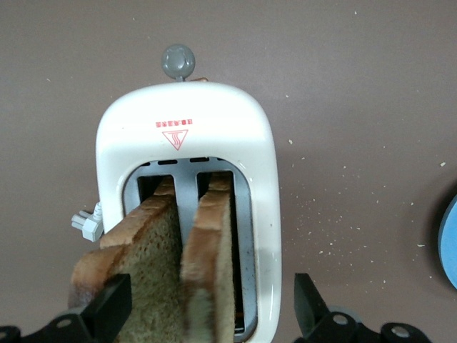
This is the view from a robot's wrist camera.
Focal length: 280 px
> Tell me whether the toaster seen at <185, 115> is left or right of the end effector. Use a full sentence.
The lateral correction needed for the toaster seen at <185, 115> is to the left.
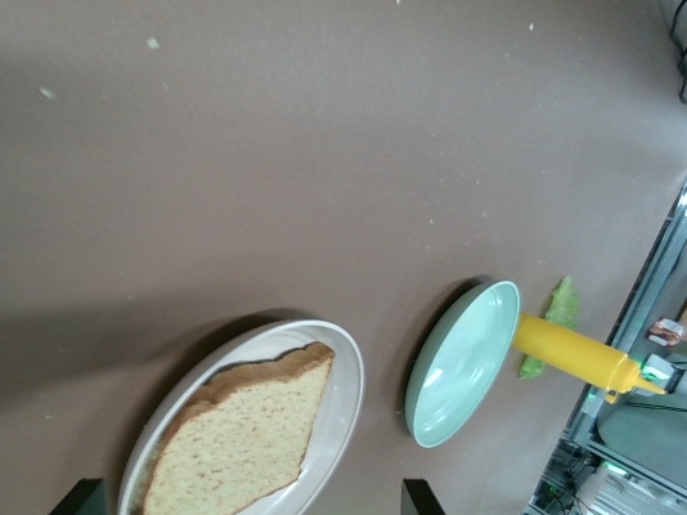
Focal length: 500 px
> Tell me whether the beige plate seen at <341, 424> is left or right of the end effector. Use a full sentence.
The lateral correction needed for the beige plate seen at <341, 424> is to the right.
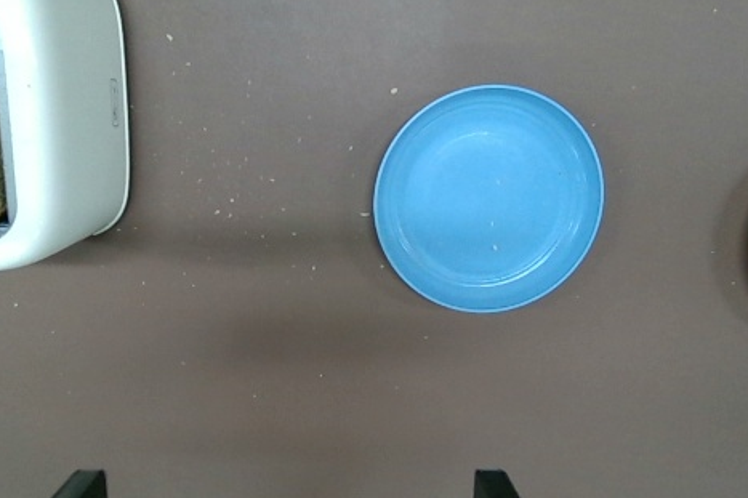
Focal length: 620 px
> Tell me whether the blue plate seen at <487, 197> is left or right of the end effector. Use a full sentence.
The lateral correction needed for the blue plate seen at <487, 197> is to the right.
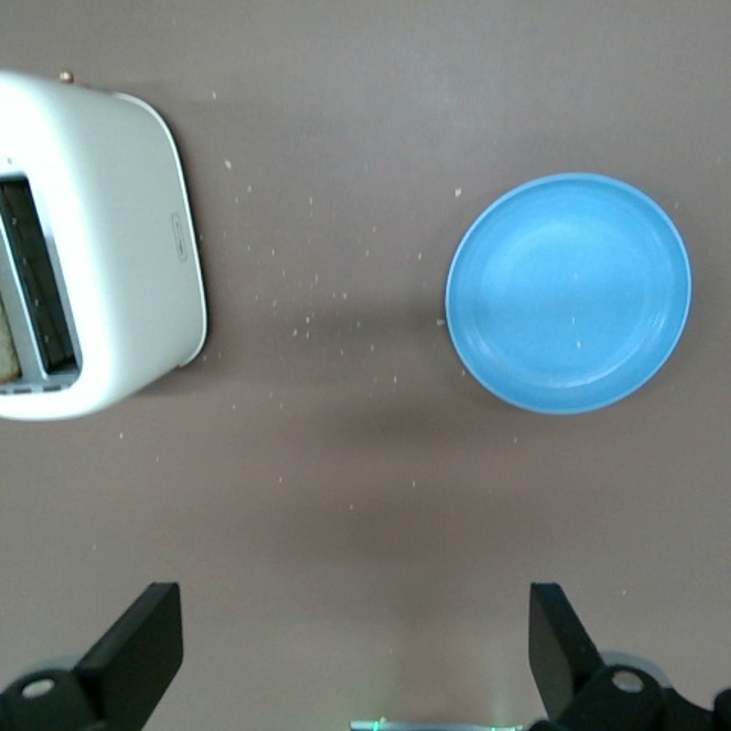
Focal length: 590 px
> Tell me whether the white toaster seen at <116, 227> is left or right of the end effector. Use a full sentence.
The lateral correction needed for the white toaster seen at <116, 227> is to the left.
